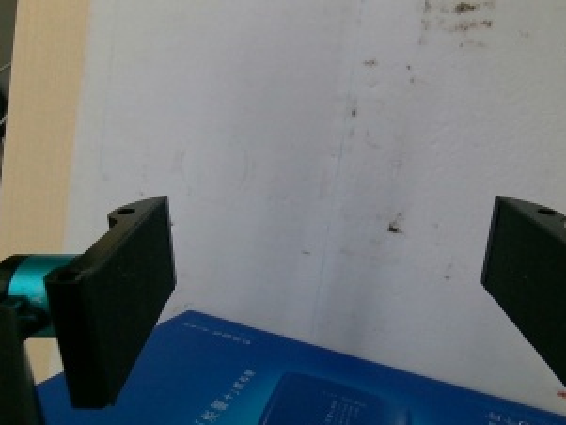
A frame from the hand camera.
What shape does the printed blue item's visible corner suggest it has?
Its straight edges and corner suggest it is rectangular.
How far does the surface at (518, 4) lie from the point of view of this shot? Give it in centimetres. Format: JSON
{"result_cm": 22.5}
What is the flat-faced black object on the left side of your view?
A gripper finger
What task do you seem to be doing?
I seem to be reaching down with an open gripper, perhaps to pick up the blue item with printed text.
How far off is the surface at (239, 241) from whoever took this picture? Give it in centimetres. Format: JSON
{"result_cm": 28.0}
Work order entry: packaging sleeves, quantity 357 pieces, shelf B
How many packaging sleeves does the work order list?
The work order lists 357 pieces.
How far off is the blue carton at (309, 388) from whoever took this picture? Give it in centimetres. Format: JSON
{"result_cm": 20.9}
